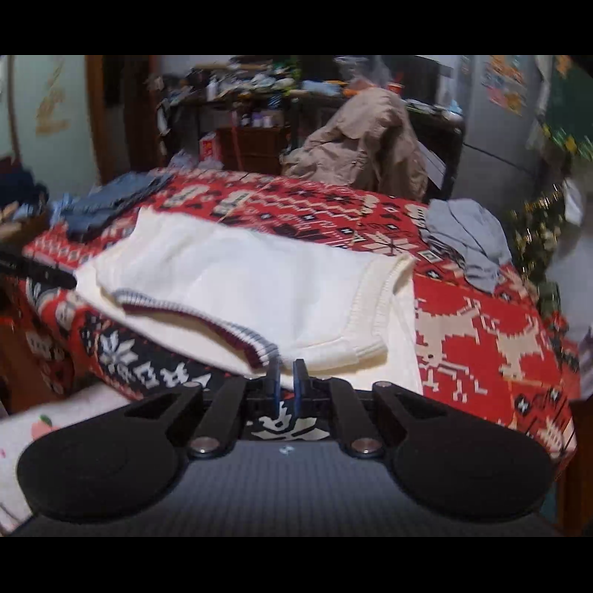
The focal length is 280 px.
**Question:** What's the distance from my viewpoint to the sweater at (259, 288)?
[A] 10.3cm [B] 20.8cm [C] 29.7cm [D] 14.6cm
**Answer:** C

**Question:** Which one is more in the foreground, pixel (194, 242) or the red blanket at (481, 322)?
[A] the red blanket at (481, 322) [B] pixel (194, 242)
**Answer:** A

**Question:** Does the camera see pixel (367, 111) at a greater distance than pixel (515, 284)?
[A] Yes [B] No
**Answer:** A

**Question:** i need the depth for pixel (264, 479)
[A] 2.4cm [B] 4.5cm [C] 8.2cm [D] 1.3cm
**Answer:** B

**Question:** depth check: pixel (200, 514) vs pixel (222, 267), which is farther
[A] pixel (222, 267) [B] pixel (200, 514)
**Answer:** A

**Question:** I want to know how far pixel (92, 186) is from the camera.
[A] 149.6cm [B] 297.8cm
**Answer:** A

